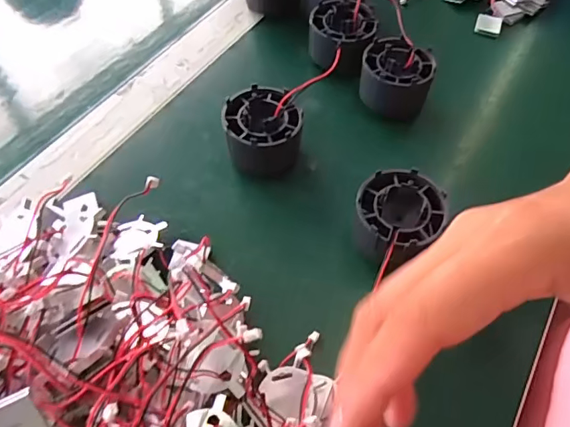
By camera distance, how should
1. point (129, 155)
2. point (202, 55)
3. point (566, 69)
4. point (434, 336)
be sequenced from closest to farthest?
point (434, 336) → point (129, 155) → point (202, 55) → point (566, 69)

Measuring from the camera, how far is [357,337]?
14.7cm

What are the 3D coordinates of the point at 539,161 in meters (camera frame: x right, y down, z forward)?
(0.353, -0.072, 0.640)

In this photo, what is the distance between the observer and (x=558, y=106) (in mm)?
586

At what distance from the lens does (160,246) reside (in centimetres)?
27.9

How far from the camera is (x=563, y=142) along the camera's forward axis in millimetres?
616

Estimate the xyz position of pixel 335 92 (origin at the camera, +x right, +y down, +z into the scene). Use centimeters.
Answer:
(4.0, -9.5, 36.7)

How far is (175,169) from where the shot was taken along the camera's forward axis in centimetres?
32.7

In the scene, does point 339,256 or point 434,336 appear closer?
point 434,336

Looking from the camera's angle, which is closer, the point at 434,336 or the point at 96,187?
the point at 434,336

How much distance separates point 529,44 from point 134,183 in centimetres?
46.6

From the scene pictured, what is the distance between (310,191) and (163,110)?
0.133 metres

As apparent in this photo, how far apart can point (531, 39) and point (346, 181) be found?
353mm

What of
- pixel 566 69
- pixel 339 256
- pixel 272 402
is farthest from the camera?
pixel 566 69

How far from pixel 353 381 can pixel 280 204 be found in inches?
7.27

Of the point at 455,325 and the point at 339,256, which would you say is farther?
the point at 339,256

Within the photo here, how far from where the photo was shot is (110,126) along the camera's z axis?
0.348 metres

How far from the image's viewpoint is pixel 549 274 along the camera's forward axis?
127mm

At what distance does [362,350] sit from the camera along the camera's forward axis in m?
0.140

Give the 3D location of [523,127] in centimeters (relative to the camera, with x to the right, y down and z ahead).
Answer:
(31.7, -11.4, 61.5)

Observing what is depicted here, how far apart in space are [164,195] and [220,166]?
42 mm

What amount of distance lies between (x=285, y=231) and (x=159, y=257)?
7.8 cm

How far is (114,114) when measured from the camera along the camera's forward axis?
354 mm
